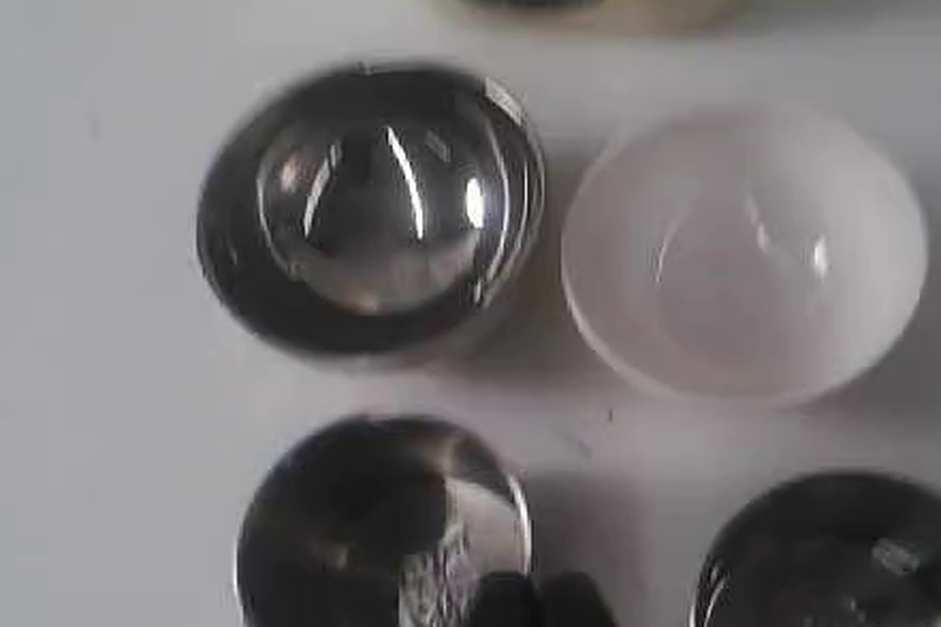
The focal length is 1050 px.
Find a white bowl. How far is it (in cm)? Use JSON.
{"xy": [743, 254], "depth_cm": 40.9}
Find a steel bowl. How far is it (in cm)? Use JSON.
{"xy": [372, 205], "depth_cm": 36.0}
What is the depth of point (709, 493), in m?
0.373
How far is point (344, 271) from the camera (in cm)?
35.2
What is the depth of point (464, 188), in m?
0.357
